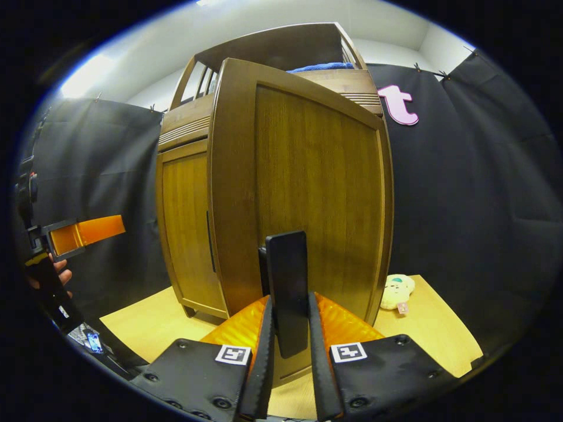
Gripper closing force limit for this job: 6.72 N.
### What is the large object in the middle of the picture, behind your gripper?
A wooden cabinet

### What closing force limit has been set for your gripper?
The gripper closing force limit is 6.72 N.

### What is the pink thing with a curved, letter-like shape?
A letter t decoration

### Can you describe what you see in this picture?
A fisheye view shows a gripper with orange fingers in front of a wooden cabinet with one door swung open, surrounded by black curtains, with a plush toy on a pale yellow surface and a pink letter on the curtain.

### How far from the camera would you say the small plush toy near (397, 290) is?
Around 14 inches.

